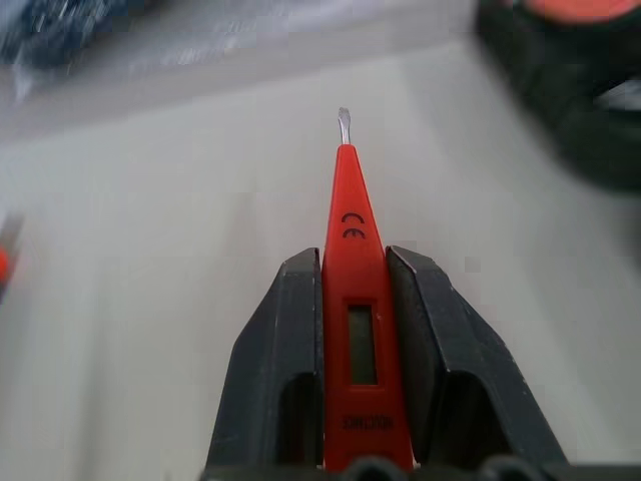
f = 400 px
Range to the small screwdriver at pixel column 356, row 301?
8.0cm from the camera.

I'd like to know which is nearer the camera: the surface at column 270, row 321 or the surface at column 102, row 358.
The surface at column 270, row 321 sits closer.

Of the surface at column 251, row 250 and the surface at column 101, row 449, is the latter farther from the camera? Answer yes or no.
No.

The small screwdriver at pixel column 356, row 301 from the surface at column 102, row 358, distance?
Close to 9.9cm.

